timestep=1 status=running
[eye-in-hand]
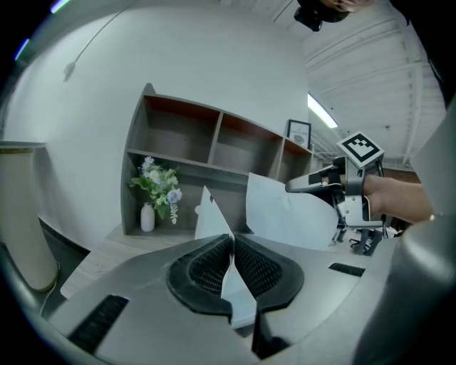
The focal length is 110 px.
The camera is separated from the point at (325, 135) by 2574 mm.
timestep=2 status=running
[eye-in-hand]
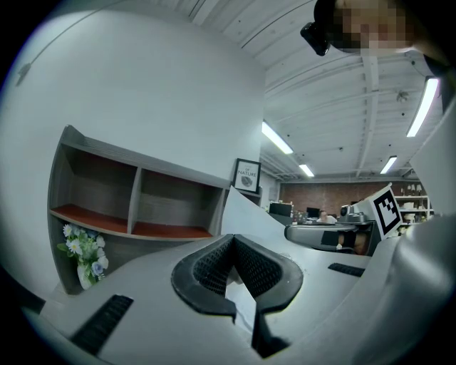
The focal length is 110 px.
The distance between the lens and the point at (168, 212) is 414 mm.
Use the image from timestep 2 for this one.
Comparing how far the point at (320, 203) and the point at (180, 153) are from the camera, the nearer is the point at (180, 153).
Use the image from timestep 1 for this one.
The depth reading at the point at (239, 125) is 442 mm.
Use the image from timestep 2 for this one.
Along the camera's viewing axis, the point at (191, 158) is 479 mm out.
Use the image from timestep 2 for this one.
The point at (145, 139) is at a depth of 355 mm.
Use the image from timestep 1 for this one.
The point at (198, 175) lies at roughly 484 mm from the camera.
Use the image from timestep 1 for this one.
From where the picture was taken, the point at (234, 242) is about 101 mm away.
